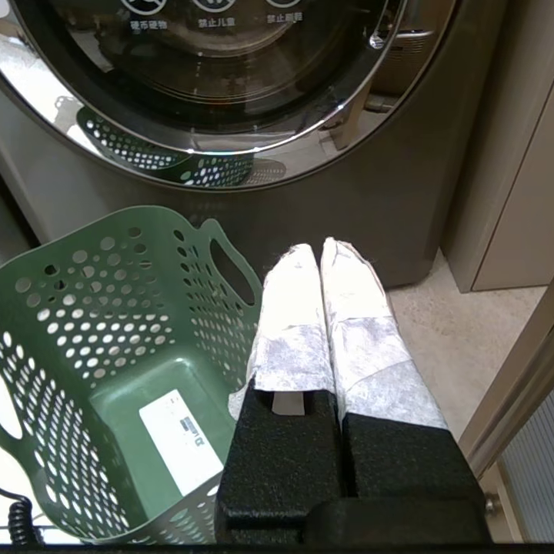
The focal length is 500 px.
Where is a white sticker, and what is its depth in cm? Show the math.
Position in the image: (183, 442)
Opposite edges: (159, 453), (201, 429)
Size in pixels = sqrt((201 - 159)^2 + (453 - 429)^2) = 48 px
True size: about 6.9 cm
Depth = focal length * true size / size in pixels = 500 * 6.9 / 48 = 71.9 cm
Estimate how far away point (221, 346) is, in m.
0.725
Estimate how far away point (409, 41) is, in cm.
54.1
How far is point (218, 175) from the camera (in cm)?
65.2
